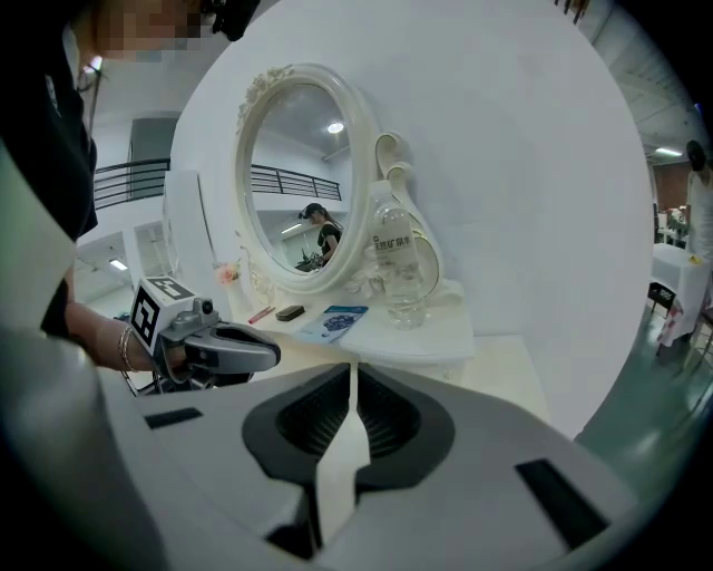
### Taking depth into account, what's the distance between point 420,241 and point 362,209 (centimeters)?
12.2 centimetres

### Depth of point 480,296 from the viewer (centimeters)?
28.9 centimetres

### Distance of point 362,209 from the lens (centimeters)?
30.0 centimetres

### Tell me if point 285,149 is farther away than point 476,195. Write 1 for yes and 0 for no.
1

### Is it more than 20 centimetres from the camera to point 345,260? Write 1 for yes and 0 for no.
1

